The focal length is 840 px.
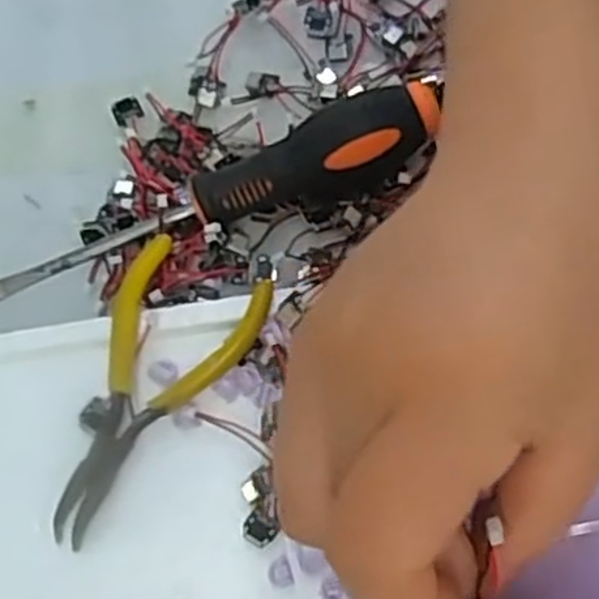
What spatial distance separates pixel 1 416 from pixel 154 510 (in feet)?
0.234

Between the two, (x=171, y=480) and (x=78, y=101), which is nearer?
(x=171, y=480)

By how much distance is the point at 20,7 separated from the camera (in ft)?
1.428

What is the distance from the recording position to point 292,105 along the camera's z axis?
0.382m

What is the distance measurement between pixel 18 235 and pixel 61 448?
4.23 inches

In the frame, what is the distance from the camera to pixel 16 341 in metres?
0.347

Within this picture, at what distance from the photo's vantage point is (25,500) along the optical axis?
327mm

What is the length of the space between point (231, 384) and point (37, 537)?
9.0 cm

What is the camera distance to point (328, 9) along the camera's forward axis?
1.311 ft

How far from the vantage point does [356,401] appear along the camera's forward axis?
16.9cm

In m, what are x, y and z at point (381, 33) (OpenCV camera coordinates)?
(0.039, -0.118, 0.393)

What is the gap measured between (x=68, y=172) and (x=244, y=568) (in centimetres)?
19.7

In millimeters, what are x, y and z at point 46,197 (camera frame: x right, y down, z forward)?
(-108, -42, 398)

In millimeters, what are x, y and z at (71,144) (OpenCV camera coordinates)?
(-98, -67, 404)

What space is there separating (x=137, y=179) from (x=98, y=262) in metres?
0.040

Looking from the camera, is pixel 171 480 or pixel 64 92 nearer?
pixel 171 480

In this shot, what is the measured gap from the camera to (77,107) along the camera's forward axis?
0.407m

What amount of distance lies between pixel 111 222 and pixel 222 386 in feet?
0.307

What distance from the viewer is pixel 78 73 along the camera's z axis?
416 mm

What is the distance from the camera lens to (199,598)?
0.301 m
